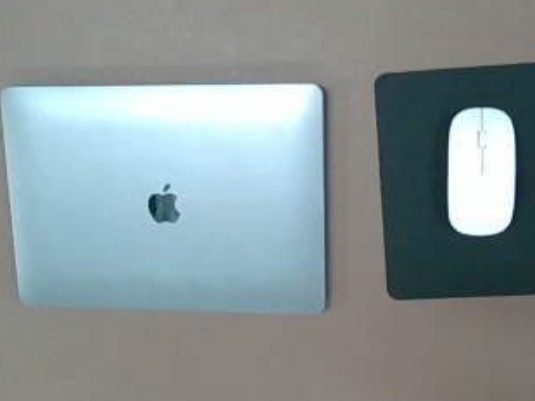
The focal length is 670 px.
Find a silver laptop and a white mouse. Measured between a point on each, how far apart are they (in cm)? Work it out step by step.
Silver laptop: at (163, 196), depth ~ 62.6 cm
White mouse: at (480, 133), depth ~ 58.1 cm
Difference in the image plane ~ 29.3 cm
Depth difference = 62.6 - 58.1 = 4.5 cm
Straight-line distance = sqrt(difference in the image plane**2 + depth difference**2) = sqrt(29.3**2 + 4.5**2) = 29.6 cm
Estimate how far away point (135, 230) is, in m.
0.64
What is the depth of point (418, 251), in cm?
62.2
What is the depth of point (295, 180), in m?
0.61
